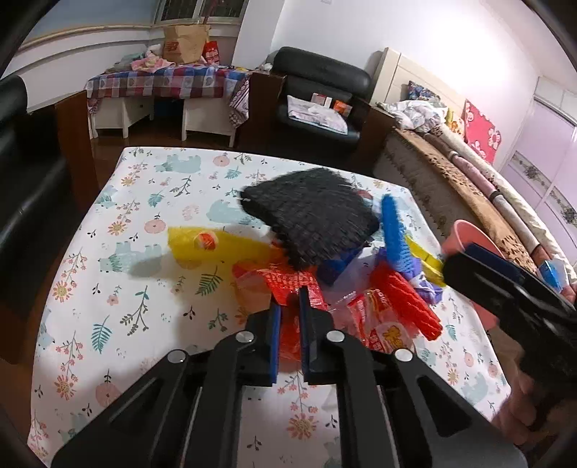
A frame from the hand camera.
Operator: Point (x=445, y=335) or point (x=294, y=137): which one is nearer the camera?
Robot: Point (x=445, y=335).
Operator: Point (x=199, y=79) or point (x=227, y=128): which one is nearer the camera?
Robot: Point (x=199, y=79).
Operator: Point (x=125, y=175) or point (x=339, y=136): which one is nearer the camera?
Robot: Point (x=125, y=175).
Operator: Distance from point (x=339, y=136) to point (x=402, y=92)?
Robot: 989 millimeters.
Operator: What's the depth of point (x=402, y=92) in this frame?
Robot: 1432 millimeters.
